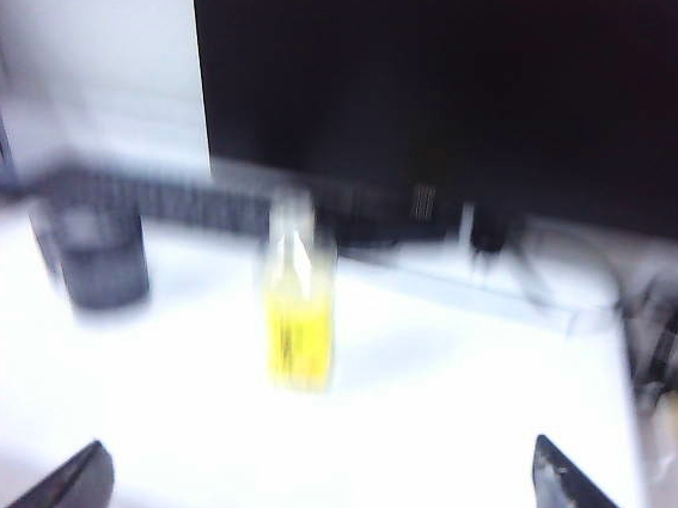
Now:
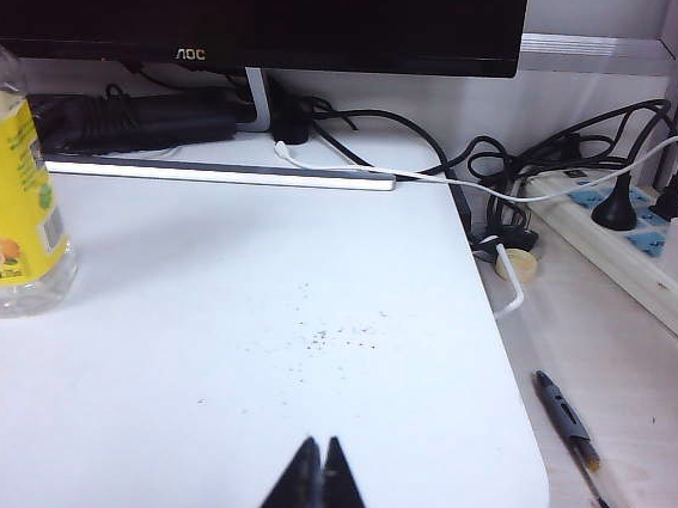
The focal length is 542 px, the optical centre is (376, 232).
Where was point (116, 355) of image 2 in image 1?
[365, 448]
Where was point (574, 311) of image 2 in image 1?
out of view
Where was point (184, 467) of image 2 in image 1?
out of view
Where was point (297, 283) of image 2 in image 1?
[486, 412]
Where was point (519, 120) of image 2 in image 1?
out of view
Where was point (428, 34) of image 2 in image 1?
[624, 202]
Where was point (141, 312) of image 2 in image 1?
[379, 414]
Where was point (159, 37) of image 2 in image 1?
[403, 177]
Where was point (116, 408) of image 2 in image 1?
[367, 493]
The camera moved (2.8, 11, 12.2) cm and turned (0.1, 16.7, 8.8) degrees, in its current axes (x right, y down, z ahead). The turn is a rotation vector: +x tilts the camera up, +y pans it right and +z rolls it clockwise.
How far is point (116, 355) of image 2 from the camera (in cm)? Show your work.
In image 1: (365, 448)
Lens distortion: small
Corrected for the turn = (365, 448) rotated by (-0.1, -16.7, -8.8) degrees = (238, 470)
Shift in x = 238 - 116 = 122 px
Pixels from centre = 238 - 376 = -138 px
Depth = (focal length · move right - pixels from centre · move ahead) / shift = (542 · 2.8 - (-138) · 12.2) / 122 = (1517.6 - (-1683.6)) / 122 = 3201.2 / 122 = 26.2 cm
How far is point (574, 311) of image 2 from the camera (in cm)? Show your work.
In image 1: out of view, so can't triangulate
Depth by eye ≈ 42.2 cm
